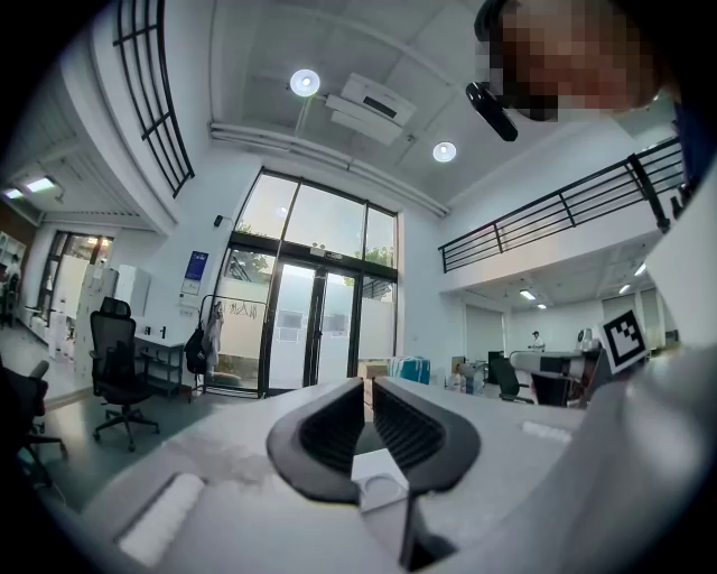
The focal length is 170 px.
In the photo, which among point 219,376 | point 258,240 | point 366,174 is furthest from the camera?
point 366,174

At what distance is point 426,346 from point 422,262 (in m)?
1.924

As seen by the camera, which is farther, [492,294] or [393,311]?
[492,294]

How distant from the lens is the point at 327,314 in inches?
117.55

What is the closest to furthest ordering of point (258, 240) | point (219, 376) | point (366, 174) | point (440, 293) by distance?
point (219, 376), point (258, 240), point (366, 174), point (440, 293)

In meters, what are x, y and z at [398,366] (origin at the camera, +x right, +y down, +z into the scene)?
(0.488, 1.014, 2.193)

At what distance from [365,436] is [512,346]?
699.0 cm

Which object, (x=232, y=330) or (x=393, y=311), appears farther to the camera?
(x=393, y=311)

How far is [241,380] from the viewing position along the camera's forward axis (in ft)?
7.098

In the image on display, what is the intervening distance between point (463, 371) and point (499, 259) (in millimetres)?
2663

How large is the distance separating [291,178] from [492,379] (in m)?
7.413

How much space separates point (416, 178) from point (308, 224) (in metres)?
3.248

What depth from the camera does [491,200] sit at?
306.7 cm

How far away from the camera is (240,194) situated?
2.346 metres

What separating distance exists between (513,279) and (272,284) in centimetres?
453.6

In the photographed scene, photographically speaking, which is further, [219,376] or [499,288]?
[499,288]

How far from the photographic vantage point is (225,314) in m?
2.220

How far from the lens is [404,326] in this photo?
3311mm

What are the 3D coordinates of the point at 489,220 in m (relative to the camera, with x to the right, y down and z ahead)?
(2.809, -1.610, 3.086)

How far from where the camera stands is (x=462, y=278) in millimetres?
3421

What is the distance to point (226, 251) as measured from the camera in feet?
7.892

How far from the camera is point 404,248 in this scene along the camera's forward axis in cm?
368.7

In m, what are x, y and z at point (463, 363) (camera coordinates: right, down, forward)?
(2.580, 1.836, 3.789)
